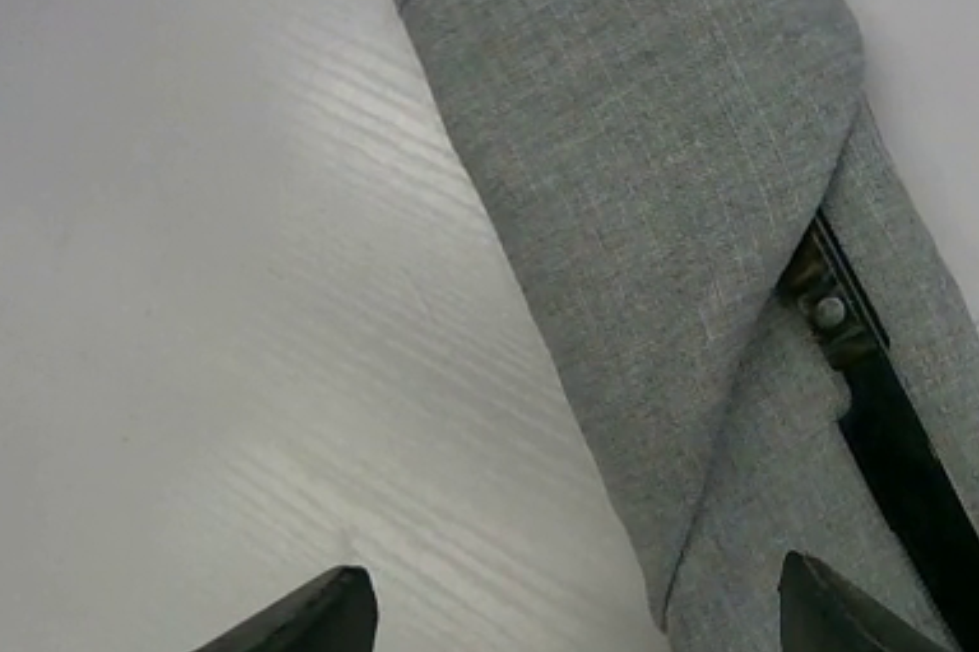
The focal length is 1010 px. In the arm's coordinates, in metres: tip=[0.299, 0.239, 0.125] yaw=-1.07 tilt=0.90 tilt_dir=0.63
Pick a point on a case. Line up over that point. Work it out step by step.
Case: at (656, 146)
Going straight down, the gripper lands at: (646, 545)
Offset right in the picture: about 0.004 m
Offset up in the picture: about 0.087 m
Picture right, in the arm's axes = (cos(yaw), sin(yaw)) = (cos(-1.07), sin(-1.07)) = (0.480, -0.877)
Picture up, in the arm's axes = (-sin(yaw), cos(yaw)) = (0.877, 0.480)
Move = offset right * picture right + offset up * picture up = 0.004 * (0.480, -0.877) + 0.087 * (0.877, 0.480) = (0.078, 0.038) m
New position = tip + move = (0.299, 0.239) + (0.078, 0.038) = (0.377, 0.277) m
Distance to move = sqrt(0.078^2 + 0.038^2) = 0.087 m
Already lined up (within 0.02 m)? 0.087 >= 0.02, so no
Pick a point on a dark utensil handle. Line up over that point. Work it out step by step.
Dark utensil handle: at (908, 487)
Going straight down, the gripper lands at: (646, 545)
Offset right in the picture: about 0.057 m
Offset up in the picture: about 0.012 m
Picture right, in the arm's axes = (cos(yaw), sin(yaw)) = (cos(-1.07), sin(-1.07)) = (0.480, -0.877)
Picture up, in the arm's axes = (-sin(yaw), cos(yaw)) = (0.877, 0.480)
Move = offset right * picture right + offset up * picture up = 0.057 * (0.480, -0.877) + 0.012 * (0.877, 0.480) = (0.038, -0.044) m
New position = tip + move = (0.299, 0.239) + (0.038, -0.044) = (0.337, 0.195) m
Distance to move = sqrt(0.038^2 + (-0.044)^2) = 0.058 m
Already lined up (within 0.02 m)? 0.058 >= 0.02, so no
